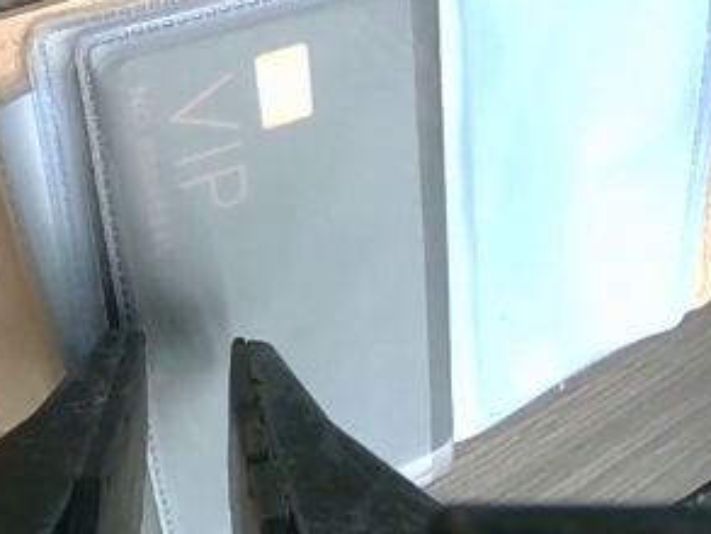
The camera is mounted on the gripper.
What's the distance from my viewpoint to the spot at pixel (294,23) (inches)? 5.7 inches
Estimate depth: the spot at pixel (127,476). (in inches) 4.4 inches
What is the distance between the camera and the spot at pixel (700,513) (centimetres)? 3.7 centimetres
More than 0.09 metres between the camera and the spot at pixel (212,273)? yes
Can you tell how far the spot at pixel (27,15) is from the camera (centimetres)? 12.7 centimetres
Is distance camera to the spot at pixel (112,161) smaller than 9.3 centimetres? no
